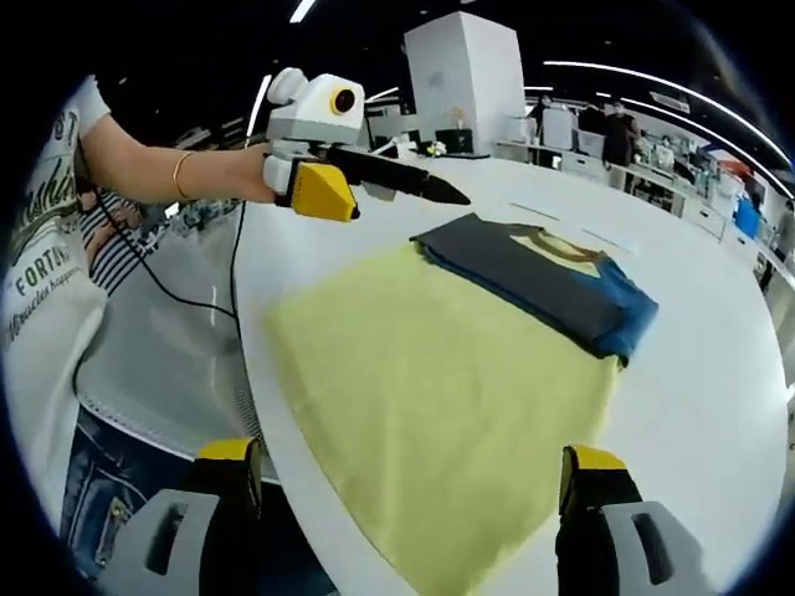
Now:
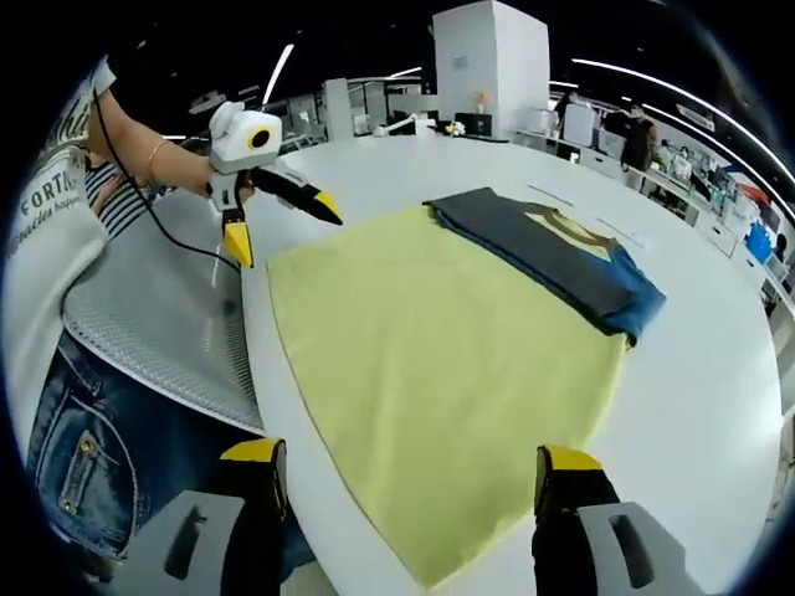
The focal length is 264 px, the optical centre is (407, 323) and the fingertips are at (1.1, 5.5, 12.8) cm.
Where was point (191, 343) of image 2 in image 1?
[201, 403]
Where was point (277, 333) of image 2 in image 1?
[281, 385]
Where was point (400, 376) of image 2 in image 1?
[400, 421]
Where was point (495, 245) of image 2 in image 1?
[482, 277]
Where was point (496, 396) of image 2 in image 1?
[491, 431]
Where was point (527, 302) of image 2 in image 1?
[517, 333]
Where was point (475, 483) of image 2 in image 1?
[477, 516]
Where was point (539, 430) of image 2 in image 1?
[535, 460]
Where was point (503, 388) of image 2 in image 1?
[498, 422]
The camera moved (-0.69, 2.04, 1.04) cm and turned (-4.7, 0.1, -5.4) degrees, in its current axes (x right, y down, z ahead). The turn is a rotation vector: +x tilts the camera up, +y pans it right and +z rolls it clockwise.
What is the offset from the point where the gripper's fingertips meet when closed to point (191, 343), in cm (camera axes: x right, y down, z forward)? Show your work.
Same point in image 1: (201, 403)
Lens distortion: too large to triangulate
Depth by eye ≈ 16.0 cm
Right of the camera ≈ -17.4 cm
Down from the camera ≈ 1.6 cm
From the fingertips = (right, down, depth) − fingertips = (-17.4, 1.6, 16.0) − (1.1, 5.5, 12.8) = (-18.5, -3.9, 3.2) cm
Would closing now pinch that exact spot? no
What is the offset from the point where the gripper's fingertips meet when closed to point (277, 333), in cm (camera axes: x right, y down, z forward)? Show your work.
Same point in image 1: (281, 385)
Lens distortion: too large to triangulate
Depth by eye ≈ 22.1 cm
Right of the camera ≈ -11.9 cm
Down from the camera ≈ 0.9 cm
From the fingertips = (right, down, depth) − fingertips = (-11.9, 0.9, 22.1) − (1.1, 5.5, 12.8) = (-13.0, -4.6, 9.3) cm
Would closing now pinch that exact spot? no
